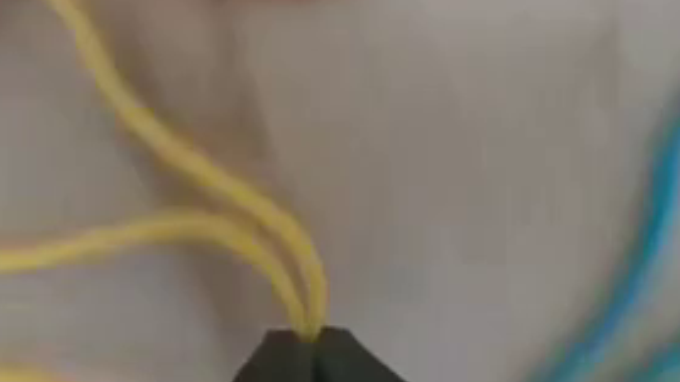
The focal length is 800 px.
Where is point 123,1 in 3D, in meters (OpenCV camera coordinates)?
(-0.027, -0.024, 0.098)

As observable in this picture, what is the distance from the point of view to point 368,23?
0.104m

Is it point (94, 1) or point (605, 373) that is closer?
point (94, 1)

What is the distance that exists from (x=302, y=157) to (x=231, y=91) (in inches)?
0.52

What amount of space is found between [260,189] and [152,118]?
0.058 feet

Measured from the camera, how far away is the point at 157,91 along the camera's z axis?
10.3 cm

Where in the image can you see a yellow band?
[37, 138]

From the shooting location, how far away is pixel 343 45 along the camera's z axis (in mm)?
104

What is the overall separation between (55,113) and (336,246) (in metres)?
0.043

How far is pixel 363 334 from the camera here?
119mm

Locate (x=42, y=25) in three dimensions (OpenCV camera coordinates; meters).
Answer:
(-0.038, -0.021, 0.098)

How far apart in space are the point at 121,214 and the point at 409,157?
40mm

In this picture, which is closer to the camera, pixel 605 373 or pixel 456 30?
pixel 456 30

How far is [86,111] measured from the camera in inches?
4.03

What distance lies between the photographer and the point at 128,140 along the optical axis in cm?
10.5

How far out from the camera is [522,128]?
111 mm

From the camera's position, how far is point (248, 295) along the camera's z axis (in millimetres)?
115
